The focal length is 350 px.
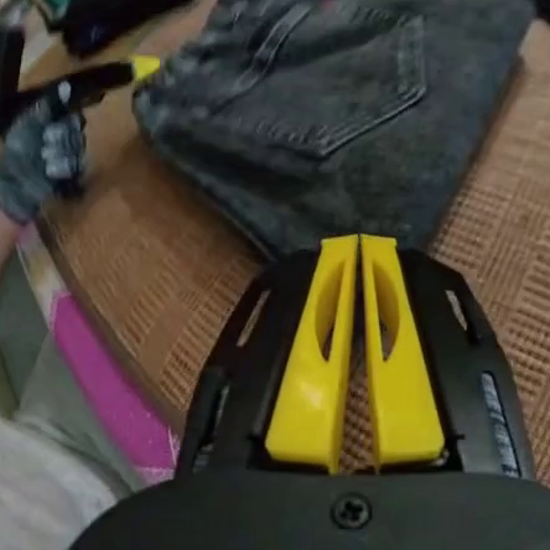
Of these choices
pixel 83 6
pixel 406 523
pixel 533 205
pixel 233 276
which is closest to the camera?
pixel 406 523

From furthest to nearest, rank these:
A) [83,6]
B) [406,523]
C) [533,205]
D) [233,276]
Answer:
1. [83,6]
2. [233,276]
3. [533,205]
4. [406,523]

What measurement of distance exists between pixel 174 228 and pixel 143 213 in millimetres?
57

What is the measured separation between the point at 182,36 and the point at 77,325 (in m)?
0.463

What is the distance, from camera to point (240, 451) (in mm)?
64

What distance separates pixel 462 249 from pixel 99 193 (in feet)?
1.335

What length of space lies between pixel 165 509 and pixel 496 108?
1.005 feet

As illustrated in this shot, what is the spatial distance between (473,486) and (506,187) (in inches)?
8.55

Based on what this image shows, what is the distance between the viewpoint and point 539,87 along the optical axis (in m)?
0.205

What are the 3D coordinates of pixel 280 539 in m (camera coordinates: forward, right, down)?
(0.046, -0.001, 0.040)

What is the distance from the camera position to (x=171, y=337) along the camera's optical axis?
0.917ft

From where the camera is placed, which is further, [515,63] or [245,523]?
[515,63]

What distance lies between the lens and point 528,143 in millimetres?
197

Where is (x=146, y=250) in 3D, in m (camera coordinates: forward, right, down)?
(0.330, -0.123, -0.021)

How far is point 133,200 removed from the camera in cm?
37.2

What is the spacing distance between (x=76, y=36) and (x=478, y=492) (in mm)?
928

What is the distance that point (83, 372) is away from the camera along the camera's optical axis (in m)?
0.325

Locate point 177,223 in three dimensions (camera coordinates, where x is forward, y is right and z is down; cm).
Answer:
(32.3, -9.2, -4.6)

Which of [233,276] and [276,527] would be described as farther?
[233,276]

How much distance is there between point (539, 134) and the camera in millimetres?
195

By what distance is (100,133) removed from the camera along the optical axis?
0.474 m

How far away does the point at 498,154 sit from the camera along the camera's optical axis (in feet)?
0.676

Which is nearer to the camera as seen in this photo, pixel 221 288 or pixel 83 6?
pixel 221 288
